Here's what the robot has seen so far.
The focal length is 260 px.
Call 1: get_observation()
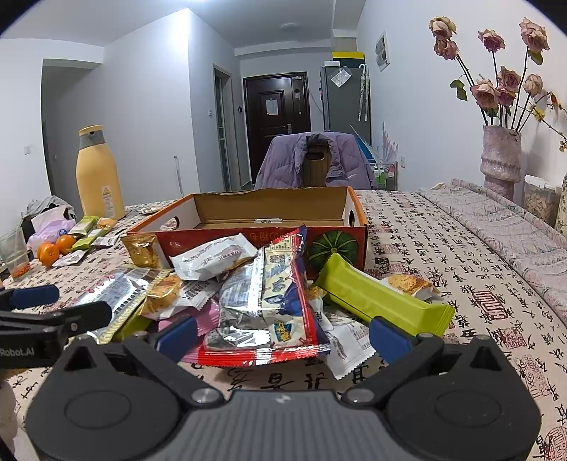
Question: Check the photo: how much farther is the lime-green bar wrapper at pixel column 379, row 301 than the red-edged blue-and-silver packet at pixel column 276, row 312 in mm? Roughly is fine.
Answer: 39

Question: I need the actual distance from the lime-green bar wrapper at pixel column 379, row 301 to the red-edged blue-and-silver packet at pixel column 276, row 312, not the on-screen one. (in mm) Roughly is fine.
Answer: 97

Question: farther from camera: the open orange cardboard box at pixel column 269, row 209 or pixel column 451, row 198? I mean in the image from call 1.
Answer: pixel column 451, row 198

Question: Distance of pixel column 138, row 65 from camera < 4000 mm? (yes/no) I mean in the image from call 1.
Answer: yes

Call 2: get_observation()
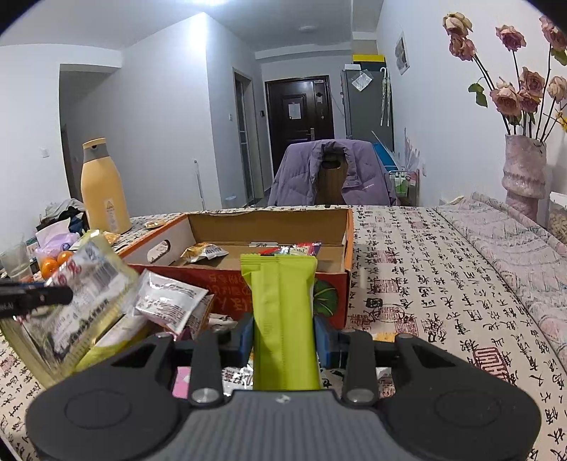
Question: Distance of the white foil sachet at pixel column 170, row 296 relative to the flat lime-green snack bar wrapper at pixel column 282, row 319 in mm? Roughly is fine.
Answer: 164

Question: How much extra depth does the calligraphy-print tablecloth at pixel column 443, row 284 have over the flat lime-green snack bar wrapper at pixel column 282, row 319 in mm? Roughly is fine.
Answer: 193

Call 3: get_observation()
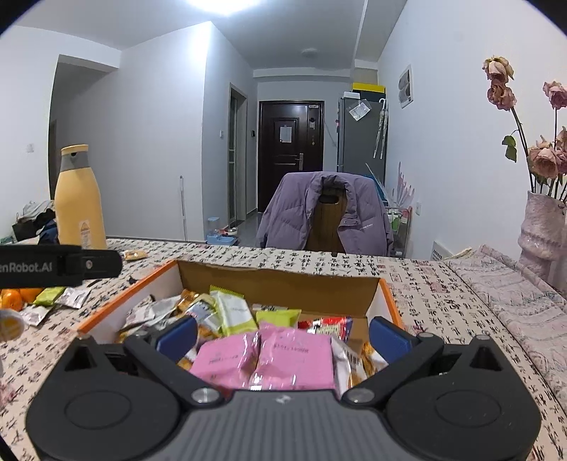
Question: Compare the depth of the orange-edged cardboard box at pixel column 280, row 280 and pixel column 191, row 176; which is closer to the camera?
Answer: orange-edged cardboard box at pixel column 280, row 280

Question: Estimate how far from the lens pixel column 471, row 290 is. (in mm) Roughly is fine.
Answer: 460

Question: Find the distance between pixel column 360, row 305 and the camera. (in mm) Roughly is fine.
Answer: 376

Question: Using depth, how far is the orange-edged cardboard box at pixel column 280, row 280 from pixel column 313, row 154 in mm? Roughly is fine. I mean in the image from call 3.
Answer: 4461

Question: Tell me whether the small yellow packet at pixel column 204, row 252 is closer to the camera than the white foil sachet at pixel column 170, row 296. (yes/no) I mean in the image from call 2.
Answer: no

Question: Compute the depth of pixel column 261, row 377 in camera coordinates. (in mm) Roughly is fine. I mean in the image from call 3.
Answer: 189

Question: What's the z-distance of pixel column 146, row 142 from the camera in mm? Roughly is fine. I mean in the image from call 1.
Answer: 2579

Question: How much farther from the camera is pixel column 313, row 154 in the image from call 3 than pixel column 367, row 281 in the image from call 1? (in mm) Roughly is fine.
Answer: 4182

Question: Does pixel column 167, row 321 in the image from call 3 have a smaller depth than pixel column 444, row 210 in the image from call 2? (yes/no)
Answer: yes

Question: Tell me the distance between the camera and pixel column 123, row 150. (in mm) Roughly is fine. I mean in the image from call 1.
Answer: 2627

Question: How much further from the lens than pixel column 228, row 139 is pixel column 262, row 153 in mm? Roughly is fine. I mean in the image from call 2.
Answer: 1275

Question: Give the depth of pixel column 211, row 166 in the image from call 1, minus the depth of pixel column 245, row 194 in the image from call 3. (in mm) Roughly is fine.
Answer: -1044

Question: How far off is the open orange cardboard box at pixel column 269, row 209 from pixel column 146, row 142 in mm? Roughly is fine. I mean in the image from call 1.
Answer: 2888

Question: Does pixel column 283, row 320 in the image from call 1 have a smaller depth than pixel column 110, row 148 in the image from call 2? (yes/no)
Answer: yes

